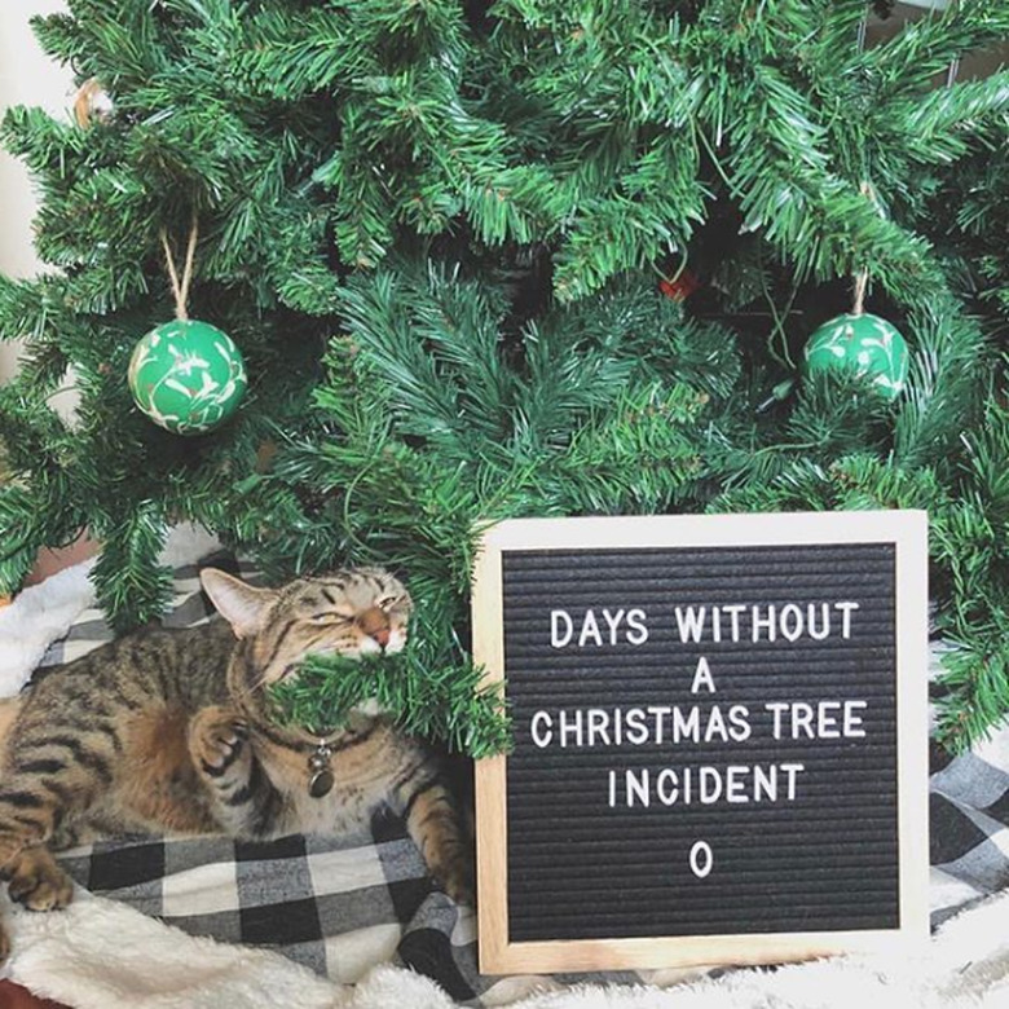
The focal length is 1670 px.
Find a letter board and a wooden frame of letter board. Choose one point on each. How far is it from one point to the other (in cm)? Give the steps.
Letter board: at (703, 740), depth ≈ 96.9 cm
Wooden frame of letter board: at (904, 728), depth ≈ 96.6 cm
Difference in the image plane ≈ 11.6 cm
Depth difference = 96.9 - 96.6 = 0.3 cm
Total distance = √(difference in the image plane² + depth difference²) = √(11.6² + 0.3²) = 11.6 cm
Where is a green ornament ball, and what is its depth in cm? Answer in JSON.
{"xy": [186, 377], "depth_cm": 95.2}
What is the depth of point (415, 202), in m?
0.915
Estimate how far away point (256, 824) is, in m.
1.111
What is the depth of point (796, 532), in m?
0.951
